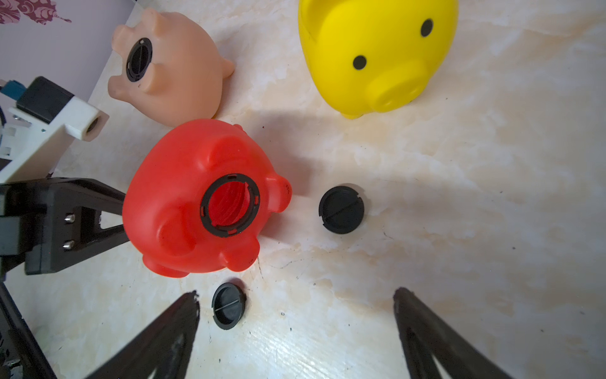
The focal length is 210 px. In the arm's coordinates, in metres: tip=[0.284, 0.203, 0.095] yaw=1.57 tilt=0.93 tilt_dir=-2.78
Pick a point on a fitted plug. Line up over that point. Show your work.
Fitted plug: at (139, 59)
Going straight down, the gripper lands at: (342, 291)
Gap right in the picture ≈ -0.172 m
Gap up in the picture ≈ 0.204 m
Picture right, in the arm's axes = (cos(yaw), sin(yaw)) = (cos(1.57), sin(1.57)) = (0.001, 1.000)
Picture up, in the arm's axes = (-sin(yaw), cos(yaw)) = (-1.000, 0.001)
Move = gap right × picture right + gap up × picture up = -0.172 × (0.001, 1.000) + 0.204 × (-1.000, 0.001) = (-0.204, -0.172) m
Goal = tip + move = (0.284, 0.203) + (-0.204, -0.172) = (0.080, 0.031) m
Length of the move = √((-0.204)² + (-0.172)²) = 0.267 m
Lined up already (within 0.02 m)? 0.267 ≥ 0.02, so no
